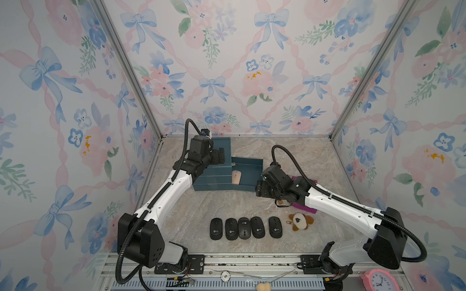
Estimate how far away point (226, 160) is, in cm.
82.6
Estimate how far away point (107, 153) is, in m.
0.76
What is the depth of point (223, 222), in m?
0.87
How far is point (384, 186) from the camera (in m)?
0.84
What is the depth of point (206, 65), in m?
0.91
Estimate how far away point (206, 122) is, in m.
1.19
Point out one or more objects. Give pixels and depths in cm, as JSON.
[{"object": "aluminium base rail", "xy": [180, 273], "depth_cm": 72.6}, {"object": "pink alarm clock", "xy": [375, 279], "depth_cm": 70.7}, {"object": "brown plush dog toy", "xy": [299, 221], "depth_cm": 84.7}]
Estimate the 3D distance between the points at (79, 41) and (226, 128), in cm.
79.5
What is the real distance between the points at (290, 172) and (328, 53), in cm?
62.9
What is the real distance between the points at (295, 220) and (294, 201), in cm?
34.7
